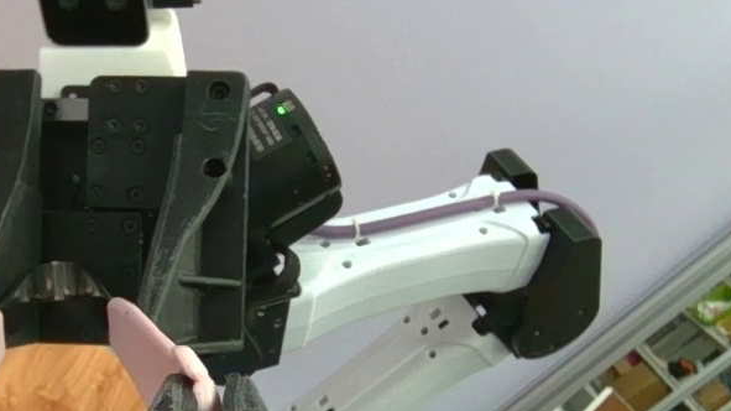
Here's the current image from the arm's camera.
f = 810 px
Q: Give an estimate of the distance between the surface at (560,68) and the surface at (110,234).
A: 65.5 centimetres
Q: Give an estimate of the distance between the surface at (710,389) and the surface at (463,298).
A: 468.9 centimetres
Q: Give an estimate of the distance between the surface at (552,26) and the surface at (102,82).
A: 63.5 centimetres
Q: Work out how much farther the surface at (710,389) lies from the camera than the surface at (560,68) does.
A: 391.8 centimetres
Q: Let me know the depth of the surface at (463,298).
A: 56.7 centimetres
